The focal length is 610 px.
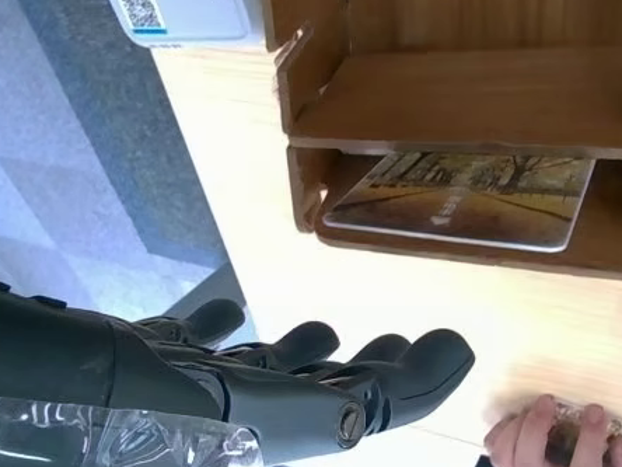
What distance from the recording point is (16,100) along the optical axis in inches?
73.96

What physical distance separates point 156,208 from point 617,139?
197.7 cm

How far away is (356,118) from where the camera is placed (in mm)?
188

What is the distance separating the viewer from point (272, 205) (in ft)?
1.425

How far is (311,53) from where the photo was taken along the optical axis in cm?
20.3

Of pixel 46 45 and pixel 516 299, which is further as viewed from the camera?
pixel 46 45

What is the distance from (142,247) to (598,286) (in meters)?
2.075

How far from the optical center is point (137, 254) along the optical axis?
2334 mm

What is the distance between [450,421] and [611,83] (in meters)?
0.462

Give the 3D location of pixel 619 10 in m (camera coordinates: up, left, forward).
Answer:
(0.069, -0.096, 0.184)

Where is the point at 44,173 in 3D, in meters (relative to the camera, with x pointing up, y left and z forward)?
(0.219, 0.963, 2.150)

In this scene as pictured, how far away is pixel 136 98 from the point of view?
1.653 m

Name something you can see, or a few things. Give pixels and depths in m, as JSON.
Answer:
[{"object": "tray", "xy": [495, 96], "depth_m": 0.179}, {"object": "picture-printed card", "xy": [458, 199], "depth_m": 0.142}]

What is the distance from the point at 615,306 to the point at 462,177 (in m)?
0.278

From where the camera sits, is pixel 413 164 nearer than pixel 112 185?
Yes

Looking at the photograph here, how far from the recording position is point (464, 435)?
0.587 m

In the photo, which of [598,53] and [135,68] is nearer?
[598,53]

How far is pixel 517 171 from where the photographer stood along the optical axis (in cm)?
15.2
